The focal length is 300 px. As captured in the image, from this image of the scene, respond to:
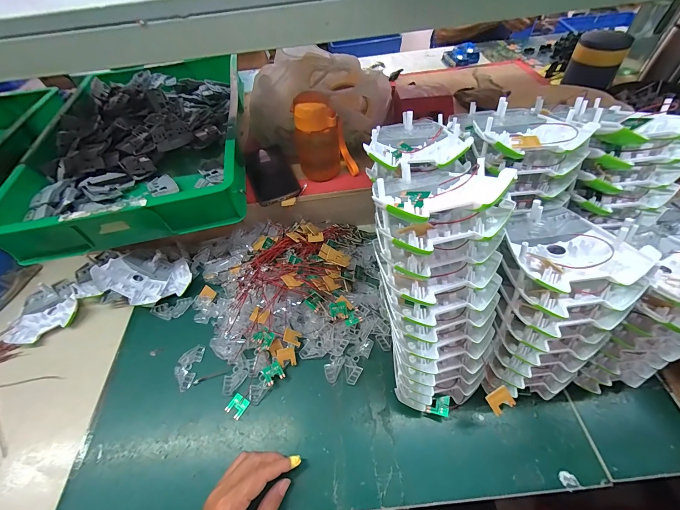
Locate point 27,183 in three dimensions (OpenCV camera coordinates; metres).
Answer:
(-0.525, -0.119, 0.498)

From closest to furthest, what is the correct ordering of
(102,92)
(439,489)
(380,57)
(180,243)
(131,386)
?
(439,489) → (131,386) → (180,243) → (102,92) → (380,57)

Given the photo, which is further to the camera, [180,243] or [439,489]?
[180,243]

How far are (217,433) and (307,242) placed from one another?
0.29 m

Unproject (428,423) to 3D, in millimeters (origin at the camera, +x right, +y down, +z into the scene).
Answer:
(113, 214, 377)

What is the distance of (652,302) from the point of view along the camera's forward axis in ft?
0.91

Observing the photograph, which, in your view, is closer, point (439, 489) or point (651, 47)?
point (439, 489)

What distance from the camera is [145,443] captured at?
38.3cm

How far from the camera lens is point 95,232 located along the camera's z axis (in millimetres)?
443

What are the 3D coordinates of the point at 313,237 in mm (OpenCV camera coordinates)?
(-44, -29, 495)

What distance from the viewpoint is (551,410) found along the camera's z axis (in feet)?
1.22

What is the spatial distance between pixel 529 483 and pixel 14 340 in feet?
2.49

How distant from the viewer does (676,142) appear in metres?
0.30

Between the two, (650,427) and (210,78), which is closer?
(650,427)

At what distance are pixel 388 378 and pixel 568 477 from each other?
8.59 inches

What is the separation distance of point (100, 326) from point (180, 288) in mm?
133

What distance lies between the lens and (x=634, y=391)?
1.235 ft

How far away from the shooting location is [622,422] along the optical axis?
1.187ft

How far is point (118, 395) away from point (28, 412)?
12.6 centimetres

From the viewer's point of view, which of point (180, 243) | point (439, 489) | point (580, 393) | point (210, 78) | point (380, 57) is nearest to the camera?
point (439, 489)

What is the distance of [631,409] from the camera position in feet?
1.21

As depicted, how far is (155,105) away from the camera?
683 millimetres

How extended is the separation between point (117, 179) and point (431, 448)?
67.2cm
